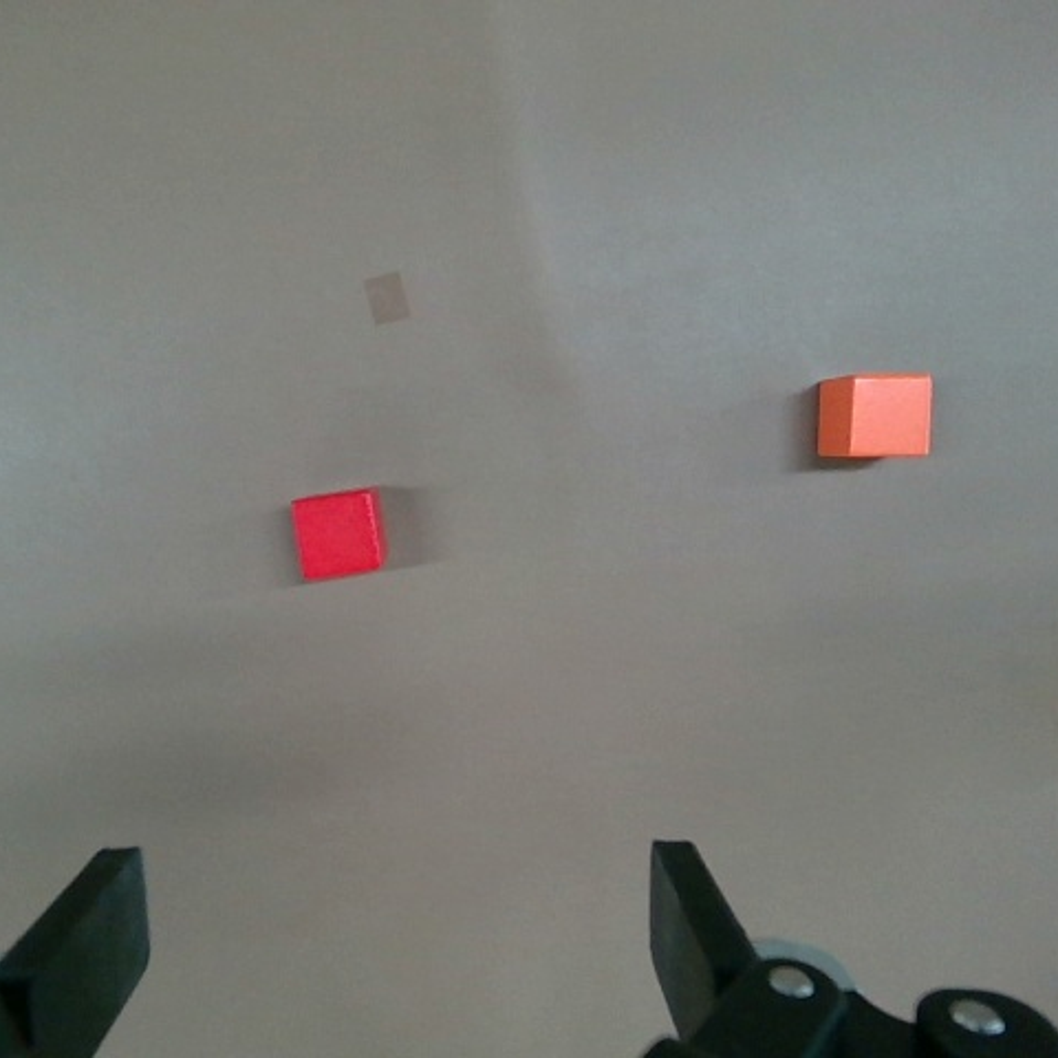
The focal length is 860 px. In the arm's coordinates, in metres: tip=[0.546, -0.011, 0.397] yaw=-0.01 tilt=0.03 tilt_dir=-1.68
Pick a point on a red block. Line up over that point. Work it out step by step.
Red block: pixel (340, 534)
Going straight down, the gripper lands at: (444, 558)
Gap right in the image ≈ -0.061 m
Gap up in the image ≈ 0.021 m
Image right, in the arm's axes = (cos(yaw), sin(yaw)) = (cos(-0.01), sin(-0.01)) = (1.000, -0.010)
Image up, in the arm's axes = (-sin(yaw), cos(yaw)) = (0.010, 1.000)
Move = gap right × image right + gap up × image up = -0.061 × (1.000, -0.010) + 0.021 × (0.010, 1.000) = (-0.061, 0.022) m
New position = tip + move = (0.546, -0.011) + (-0.061, 0.022) = (0.485, 0.011) m
Length of the move = √((-0.061)² + 0.022²) = 0.065 m
Lined up to begin with (within 0.02 m)? 0.065 ≥ 0.02, so no
